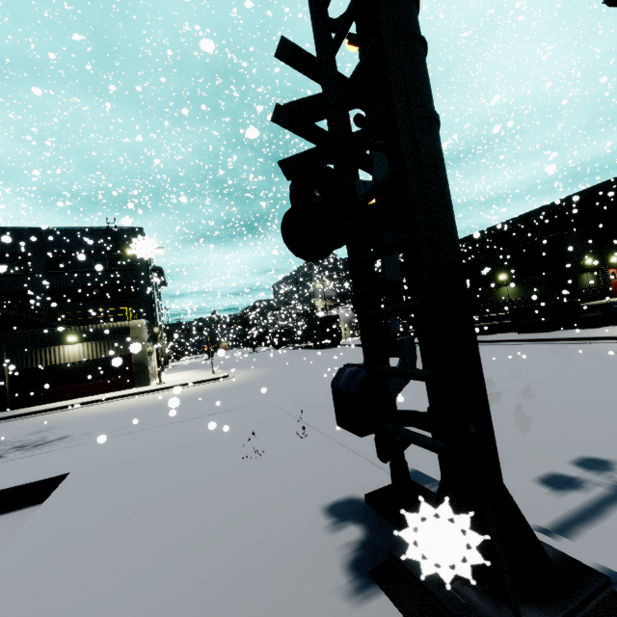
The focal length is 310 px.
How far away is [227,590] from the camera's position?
9.20 ft

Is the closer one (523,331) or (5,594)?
(5,594)

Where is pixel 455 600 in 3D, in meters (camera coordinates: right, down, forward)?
(1.00, 1.98, 2.09)

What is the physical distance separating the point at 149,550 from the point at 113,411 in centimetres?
1420

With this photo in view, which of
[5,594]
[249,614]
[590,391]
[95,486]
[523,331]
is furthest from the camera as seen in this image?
[523,331]

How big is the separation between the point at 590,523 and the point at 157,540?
4893 millimetres

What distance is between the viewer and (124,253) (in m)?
30.3

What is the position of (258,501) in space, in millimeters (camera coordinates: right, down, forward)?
(-682, 2656, 4238)

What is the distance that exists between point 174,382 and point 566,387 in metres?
21.7

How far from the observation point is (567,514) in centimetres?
352

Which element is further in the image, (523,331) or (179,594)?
(523,331)

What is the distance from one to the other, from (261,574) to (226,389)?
1450 cm

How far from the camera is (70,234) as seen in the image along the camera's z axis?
94.4 feet

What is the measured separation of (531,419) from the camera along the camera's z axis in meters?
6.45

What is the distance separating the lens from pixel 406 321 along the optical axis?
32.6 meters

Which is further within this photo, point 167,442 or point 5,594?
point 167,442

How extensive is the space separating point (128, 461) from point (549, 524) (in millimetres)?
7393

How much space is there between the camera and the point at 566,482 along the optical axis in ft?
13.5

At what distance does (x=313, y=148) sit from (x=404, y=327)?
30453 millimetres

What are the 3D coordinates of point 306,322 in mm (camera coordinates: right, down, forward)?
(-330, 1913, 42219)

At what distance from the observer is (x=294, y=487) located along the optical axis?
448cm

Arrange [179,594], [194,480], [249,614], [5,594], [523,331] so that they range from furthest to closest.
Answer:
[523,331], [194,480], [5,594], [179,594], [249,614]

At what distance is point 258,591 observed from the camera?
2.74 metres
